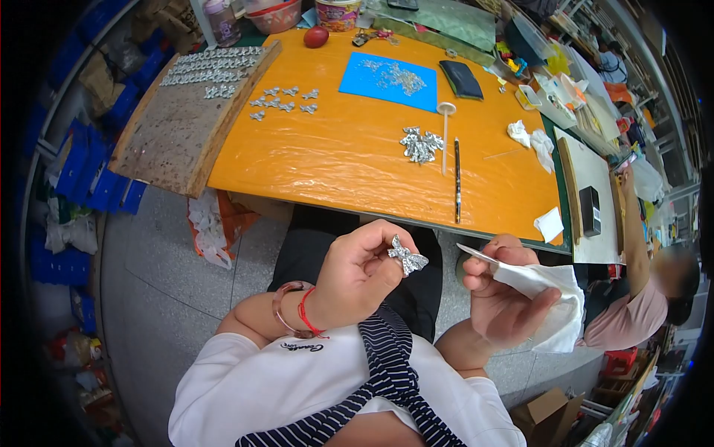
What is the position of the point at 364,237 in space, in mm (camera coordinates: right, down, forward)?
(-3, 12, 165)

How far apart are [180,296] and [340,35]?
143.1 centimetres

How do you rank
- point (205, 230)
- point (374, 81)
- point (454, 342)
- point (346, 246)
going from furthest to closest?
point (205, 230)
point (374, 81)
point (454, 342)
point (346, 246)

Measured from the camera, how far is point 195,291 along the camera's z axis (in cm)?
94.6

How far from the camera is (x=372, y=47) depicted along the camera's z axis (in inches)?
17.02

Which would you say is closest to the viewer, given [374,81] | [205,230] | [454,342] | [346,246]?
[346,246]

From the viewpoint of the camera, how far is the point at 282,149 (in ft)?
1.187

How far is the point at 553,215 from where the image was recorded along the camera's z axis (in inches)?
15.12

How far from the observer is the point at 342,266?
164mm

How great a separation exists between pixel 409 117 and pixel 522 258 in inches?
13.91

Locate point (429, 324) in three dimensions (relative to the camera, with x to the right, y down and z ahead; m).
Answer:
(0.149, 0.252, 0.500)

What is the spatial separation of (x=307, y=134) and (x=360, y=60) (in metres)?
0.226

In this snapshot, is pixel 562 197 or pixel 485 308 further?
pixel 562 197

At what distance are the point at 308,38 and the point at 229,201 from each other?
587 mm

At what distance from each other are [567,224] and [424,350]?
497mm

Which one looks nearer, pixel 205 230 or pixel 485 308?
pixel 485 308

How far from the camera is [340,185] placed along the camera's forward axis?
36.1cm

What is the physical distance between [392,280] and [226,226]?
0.714 metres

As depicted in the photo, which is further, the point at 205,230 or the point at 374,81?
the point at 205,230

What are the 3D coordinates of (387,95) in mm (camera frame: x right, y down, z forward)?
(39, -245, 404)

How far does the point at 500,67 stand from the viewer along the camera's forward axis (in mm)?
459

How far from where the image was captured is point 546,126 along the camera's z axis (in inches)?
18.78

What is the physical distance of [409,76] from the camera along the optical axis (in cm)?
42.2
